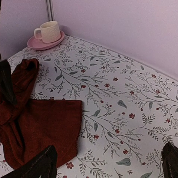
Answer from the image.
Q: Which direction and how far sideways to align the fingertips with the towel @ (33, 122)? Tell me briefly.
A: My estimate is 7.8 inches left.
Q: Forward gap along the gripper's pointing direction between gripper tips and the towel @ (33, 122)? Tell me briefly.
A: 6.3 inches ahead.
